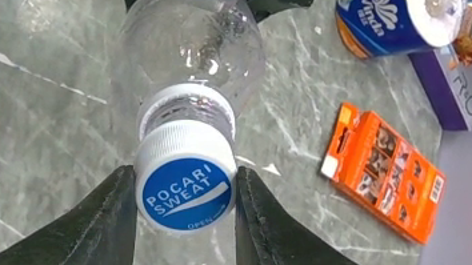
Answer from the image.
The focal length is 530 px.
Does a 62 mm opening suffice to grasp the bottle cap @ x=186, y=168 across its width? True or false?
Answer:
True
Depth reading at the bottle cap @ x=186, y=168? A rough figure will do.
Answer:
About 137 mm
